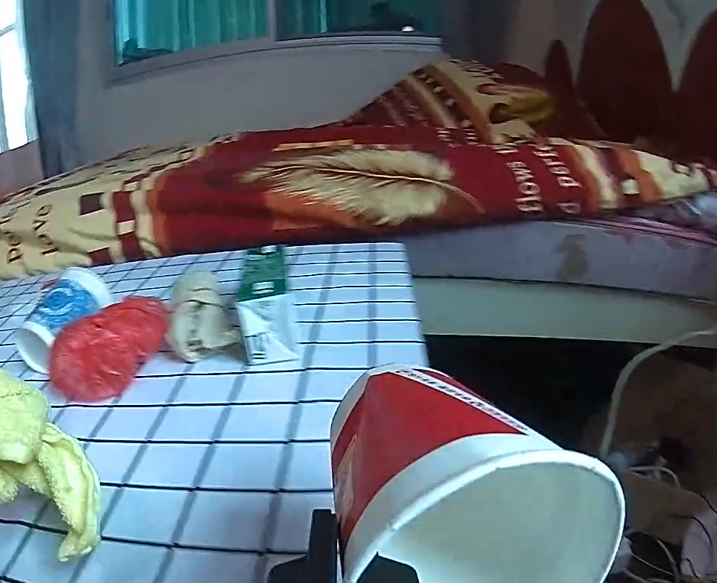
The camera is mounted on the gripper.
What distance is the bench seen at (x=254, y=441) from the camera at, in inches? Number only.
9.9
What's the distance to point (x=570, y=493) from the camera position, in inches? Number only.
4.2
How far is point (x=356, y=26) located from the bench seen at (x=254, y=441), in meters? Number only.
2.177
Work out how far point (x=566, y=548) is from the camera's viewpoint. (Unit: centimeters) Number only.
10.6
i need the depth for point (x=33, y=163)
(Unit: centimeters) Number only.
227.7
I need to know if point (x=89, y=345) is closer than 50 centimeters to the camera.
yes
